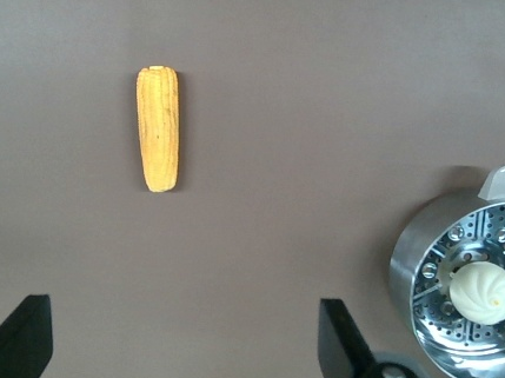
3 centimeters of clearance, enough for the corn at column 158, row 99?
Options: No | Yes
No
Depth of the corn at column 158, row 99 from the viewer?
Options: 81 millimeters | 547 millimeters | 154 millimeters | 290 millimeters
547 millimeters
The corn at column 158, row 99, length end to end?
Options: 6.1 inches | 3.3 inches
6.1 inches
